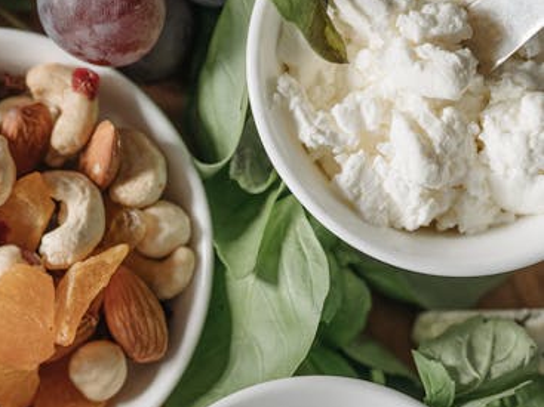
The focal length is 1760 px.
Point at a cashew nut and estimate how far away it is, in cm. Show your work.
Pixel: (64, 108)
Edges: (52, 64), (74, 154)
Span in the image = sqrt((74 - 52)^2 + (154 - 64)^2) = 93 px
Physical span: about 2.1 cm
Distance from the camera = focal length * physical span / span in the image = 1760 * 2.1 / 93 = 39.7 cm
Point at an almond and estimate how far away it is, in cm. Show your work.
Pixel: (135, 317)
Edges: (117, 268), (153, 361)
Span in the image = sqrt((153 - 117)^2 + (361 - 268)^2) = 100 px
Physical span: about 2.2 cm
Distance from the camera = focal length * physical span / span in the image = 1760 * 2.2 / 100 = 38.7 cm
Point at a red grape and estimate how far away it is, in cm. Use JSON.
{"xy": [101, 2], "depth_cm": 37.7}
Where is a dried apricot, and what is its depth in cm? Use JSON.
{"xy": [5, 321], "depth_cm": 38.0}
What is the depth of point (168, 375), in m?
0.400
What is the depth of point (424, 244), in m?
0.373
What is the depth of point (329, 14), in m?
0.372
